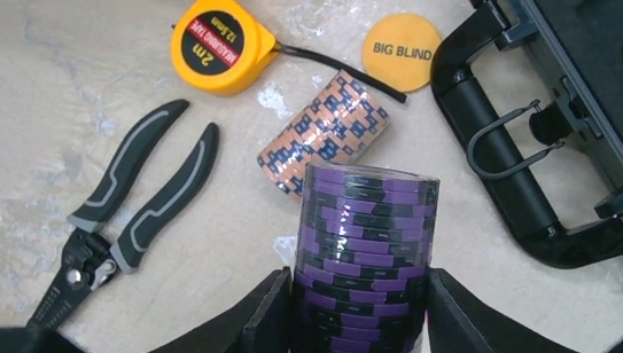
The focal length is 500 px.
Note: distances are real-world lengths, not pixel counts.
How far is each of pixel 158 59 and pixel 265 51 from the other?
0.264ft

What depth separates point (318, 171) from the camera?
137 millimetres

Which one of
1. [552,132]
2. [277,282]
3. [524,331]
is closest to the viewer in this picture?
[524,331]

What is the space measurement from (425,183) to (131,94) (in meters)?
0.259

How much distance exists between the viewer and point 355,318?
129 mm

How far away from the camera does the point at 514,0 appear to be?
9.02 inches

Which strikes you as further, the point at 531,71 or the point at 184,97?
the point at 184,97

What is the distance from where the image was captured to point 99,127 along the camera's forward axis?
0.342 meters

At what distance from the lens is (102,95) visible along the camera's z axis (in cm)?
34.3

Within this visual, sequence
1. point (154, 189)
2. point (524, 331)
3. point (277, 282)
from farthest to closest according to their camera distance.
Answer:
point (154, 189), point (277, 282), point (524, 331)

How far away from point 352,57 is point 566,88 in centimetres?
12.7

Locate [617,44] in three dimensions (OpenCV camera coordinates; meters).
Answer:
(0.148, -0.064, 0.223)

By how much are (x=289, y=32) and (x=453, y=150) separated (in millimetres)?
125

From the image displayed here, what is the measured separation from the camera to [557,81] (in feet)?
0.753

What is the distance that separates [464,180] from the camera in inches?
11.03

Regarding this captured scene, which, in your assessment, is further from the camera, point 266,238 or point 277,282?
point 266,238

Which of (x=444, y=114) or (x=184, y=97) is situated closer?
(x=444, y=114)

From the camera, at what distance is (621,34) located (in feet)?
0.734

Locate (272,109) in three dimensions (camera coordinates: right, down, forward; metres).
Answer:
(-0.023, -0.042, 0.312)

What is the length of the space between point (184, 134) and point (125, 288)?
4.07 inches

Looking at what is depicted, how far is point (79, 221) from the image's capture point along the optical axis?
0.329 metres

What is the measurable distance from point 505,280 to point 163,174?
21.8 cm

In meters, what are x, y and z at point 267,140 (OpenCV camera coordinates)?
(-0.026, -0.023, 0.312)
